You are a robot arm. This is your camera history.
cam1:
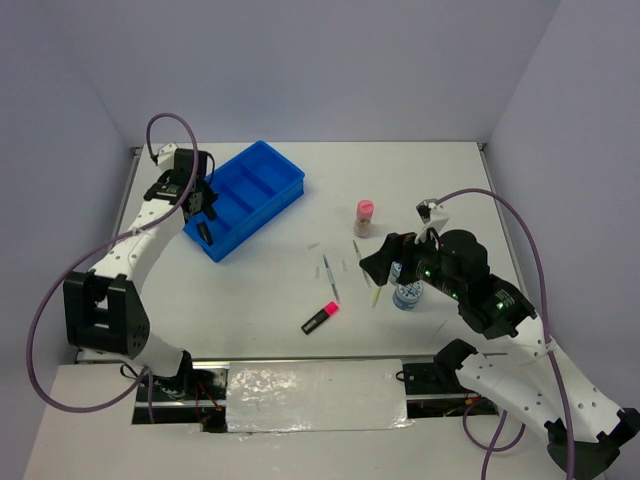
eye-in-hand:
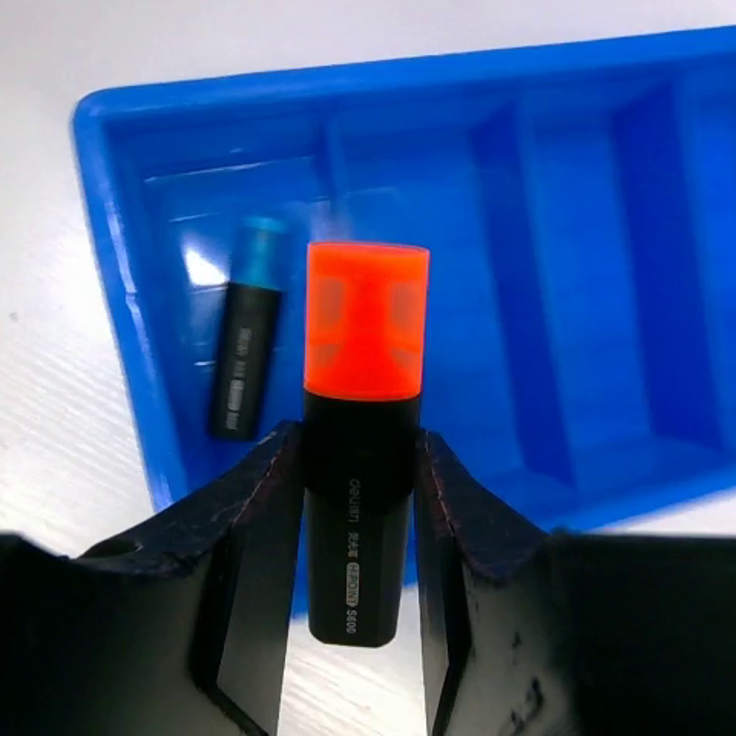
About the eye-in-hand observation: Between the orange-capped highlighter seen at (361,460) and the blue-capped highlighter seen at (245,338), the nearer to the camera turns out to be the orange-capped highlighter.
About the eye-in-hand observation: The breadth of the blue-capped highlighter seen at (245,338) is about 1 inch.
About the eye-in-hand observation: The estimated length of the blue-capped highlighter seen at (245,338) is 4 inches.
